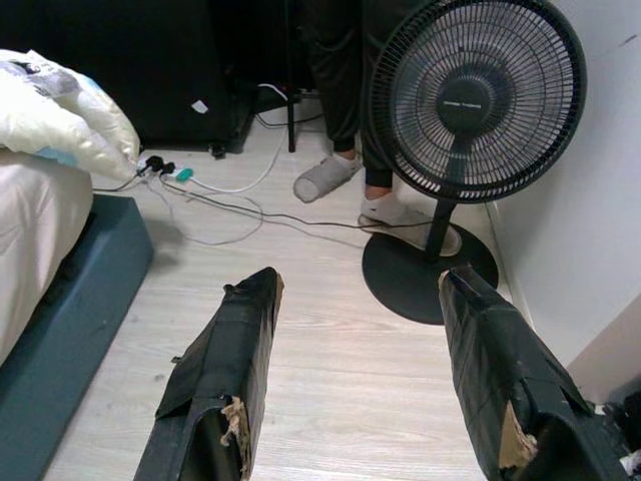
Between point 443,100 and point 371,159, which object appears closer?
point 443,100

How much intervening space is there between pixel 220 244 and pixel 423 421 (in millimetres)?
642

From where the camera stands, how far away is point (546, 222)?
779 millimetres

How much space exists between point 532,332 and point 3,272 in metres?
0.704

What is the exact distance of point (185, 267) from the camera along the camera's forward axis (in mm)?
1025

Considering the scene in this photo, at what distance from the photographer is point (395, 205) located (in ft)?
3.377

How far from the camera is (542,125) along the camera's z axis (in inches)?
24.35

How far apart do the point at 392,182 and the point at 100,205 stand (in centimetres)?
67.7

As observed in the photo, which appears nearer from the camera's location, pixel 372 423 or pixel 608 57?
pixel 608 57

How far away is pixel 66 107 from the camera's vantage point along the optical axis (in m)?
0.642

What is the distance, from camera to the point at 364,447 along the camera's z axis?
73.0 centimetres

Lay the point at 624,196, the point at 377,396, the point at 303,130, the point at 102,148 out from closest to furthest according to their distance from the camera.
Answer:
the point at 624,196, the point at 102,148, the point at 377,396, the point at 303,130

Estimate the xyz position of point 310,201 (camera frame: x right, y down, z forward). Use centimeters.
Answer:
(-3.1, -9.0, 117.5)

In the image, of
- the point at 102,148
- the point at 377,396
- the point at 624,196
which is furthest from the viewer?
the point at 377,396

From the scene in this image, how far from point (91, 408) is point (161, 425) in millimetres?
906

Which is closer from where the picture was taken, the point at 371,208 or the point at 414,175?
the point at 414,175

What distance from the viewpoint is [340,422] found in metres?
0.760

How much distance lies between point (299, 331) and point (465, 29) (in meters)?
0.649

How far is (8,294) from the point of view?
58.5cm

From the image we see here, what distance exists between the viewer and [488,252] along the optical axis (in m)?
1.000

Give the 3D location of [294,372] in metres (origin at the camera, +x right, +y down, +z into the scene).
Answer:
(-0.055, 0.283, 0.830)

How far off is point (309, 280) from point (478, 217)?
0.492 meters

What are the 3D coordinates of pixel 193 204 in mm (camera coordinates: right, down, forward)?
(-371, -82, 1182)
